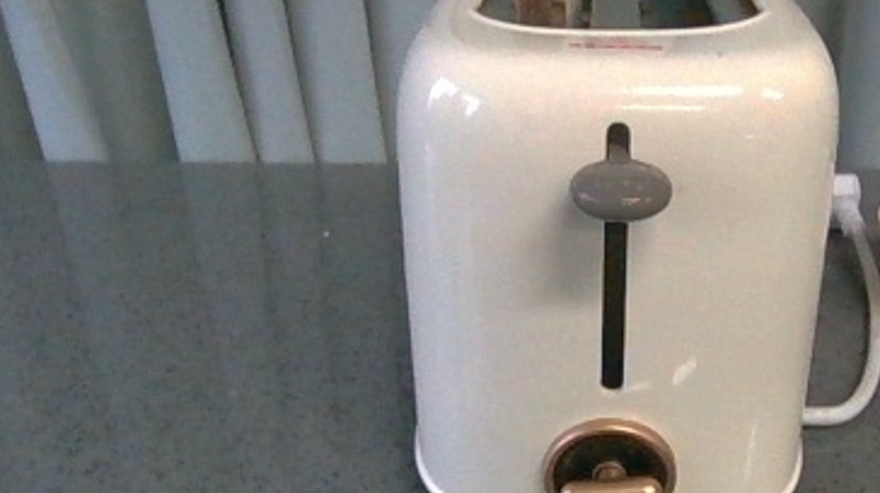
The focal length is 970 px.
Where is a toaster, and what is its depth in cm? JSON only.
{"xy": [615, 177], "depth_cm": 22.3}
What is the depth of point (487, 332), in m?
0.269
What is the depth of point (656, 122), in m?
0.240
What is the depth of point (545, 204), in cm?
24.8
